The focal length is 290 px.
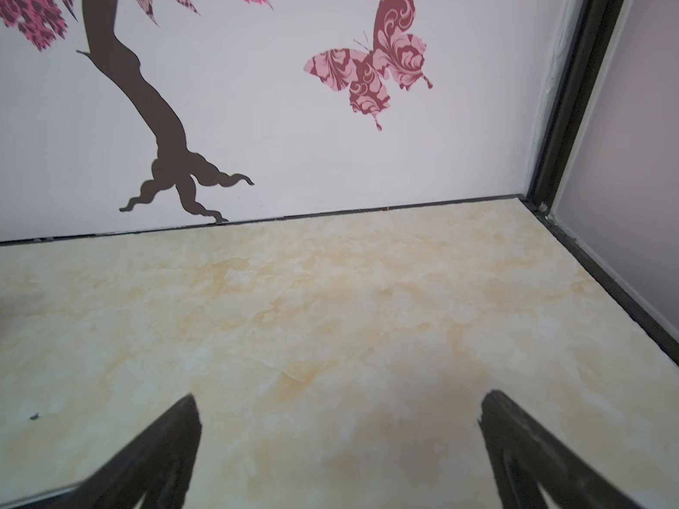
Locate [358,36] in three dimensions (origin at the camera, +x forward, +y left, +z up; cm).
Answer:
(40.1, -2.7, 28.6)

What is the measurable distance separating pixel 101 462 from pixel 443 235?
1.378 ft

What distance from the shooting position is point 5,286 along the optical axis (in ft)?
1.416

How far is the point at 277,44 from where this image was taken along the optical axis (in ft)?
1.328

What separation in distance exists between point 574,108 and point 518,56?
0.109 m

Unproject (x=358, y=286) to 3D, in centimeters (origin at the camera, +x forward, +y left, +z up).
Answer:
(35.3, -2.3, -3.5)

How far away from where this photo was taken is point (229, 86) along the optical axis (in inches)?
16.98

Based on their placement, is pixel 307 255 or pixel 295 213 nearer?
pixel 307 255

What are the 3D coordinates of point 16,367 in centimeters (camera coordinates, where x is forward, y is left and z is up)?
(31.9, 34.8, -11.3)

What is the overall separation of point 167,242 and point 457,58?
51.9cm

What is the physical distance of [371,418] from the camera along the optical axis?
0.783 ft

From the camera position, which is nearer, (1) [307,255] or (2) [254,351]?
(2) [254,351]

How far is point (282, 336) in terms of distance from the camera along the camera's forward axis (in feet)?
1.020

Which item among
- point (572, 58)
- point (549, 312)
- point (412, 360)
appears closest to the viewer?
point (412, 360)

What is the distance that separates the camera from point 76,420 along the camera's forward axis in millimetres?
266

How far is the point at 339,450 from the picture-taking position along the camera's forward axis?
22.4cm

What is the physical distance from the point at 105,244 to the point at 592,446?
65.6cm

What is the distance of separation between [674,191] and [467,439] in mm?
351

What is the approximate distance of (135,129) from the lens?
464 millimetres

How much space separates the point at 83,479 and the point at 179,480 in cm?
23.1

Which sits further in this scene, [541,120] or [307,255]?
[541,120]

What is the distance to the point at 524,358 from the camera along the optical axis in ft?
0.860

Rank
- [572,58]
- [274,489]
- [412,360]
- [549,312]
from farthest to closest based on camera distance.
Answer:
1. [572,58]
2. [549,312]
3. [412,360]
4. [274,489]
